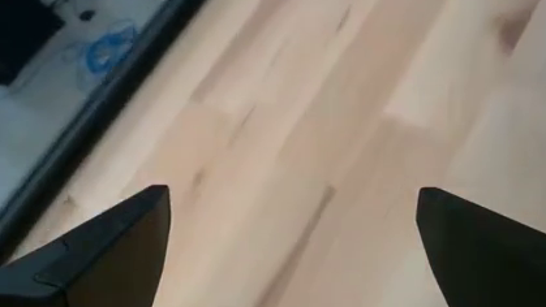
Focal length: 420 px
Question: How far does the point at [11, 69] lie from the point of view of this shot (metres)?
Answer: About 2.019m.

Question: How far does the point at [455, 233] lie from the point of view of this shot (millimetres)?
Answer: Roughly 91mm.

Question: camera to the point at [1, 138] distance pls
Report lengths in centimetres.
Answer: Maybe 184.2cm.

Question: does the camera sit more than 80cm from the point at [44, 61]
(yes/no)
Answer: yes

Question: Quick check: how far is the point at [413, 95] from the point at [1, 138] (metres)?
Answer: About 2.074m.

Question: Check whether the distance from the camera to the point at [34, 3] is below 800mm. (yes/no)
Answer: no

